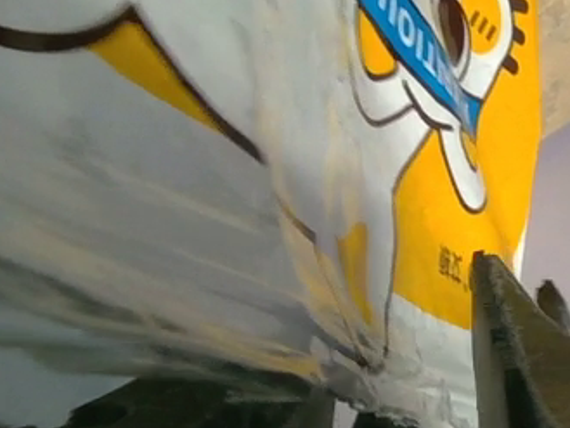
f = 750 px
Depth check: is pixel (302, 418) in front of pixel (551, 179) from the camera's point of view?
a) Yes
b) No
a) Yes

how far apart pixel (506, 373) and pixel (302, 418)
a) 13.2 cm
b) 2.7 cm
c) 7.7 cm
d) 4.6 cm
b) 2.7 cm

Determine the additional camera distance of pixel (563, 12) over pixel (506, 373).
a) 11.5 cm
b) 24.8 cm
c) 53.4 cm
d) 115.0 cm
c) 53.4 cm

